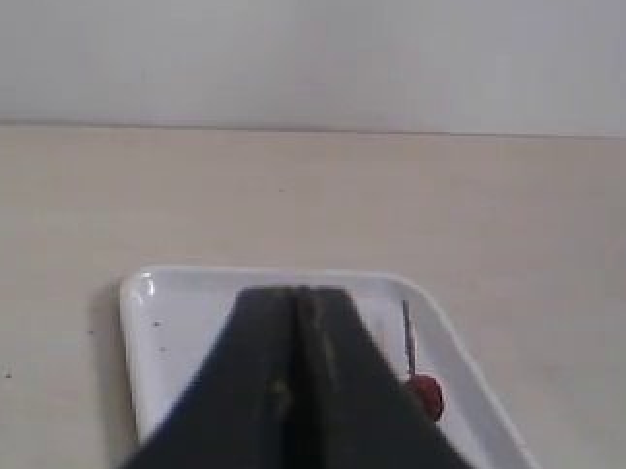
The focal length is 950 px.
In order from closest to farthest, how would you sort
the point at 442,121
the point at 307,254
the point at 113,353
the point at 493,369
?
1. the point at 113,353
2. the point at 493,369
3. the point at 307,254
4. the point at 442,121

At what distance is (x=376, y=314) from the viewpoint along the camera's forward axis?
1.936 ft

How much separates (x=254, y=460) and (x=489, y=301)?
1.865 ft

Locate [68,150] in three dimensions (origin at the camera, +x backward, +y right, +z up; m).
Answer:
(-0.674, -0.174, 0.060)

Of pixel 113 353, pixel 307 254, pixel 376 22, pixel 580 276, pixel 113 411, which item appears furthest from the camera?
pixel 376 22

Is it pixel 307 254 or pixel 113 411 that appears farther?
pixel 307 254

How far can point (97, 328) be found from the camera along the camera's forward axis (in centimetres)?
52.0

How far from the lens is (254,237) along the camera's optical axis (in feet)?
2.075

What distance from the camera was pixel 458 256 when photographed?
2.215 feet

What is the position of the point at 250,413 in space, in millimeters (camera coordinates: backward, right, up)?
(-88, -6, -16)

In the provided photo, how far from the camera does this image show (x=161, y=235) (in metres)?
0.609

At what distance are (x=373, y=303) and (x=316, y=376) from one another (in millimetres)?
508

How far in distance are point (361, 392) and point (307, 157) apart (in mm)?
664

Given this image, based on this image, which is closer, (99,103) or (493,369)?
(493,369)

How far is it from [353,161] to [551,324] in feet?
0.700

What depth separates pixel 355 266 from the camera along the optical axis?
632mm

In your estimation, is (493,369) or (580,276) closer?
(493,369)

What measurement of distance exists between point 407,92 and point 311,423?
73.3cm

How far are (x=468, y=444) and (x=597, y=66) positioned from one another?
18.79 inches

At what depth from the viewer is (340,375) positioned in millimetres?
95

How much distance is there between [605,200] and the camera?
0.808 meters

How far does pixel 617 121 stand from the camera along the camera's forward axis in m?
0.923

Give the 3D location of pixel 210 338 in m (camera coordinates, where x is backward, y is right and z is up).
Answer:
(-0.534, -0.056, -0.056)
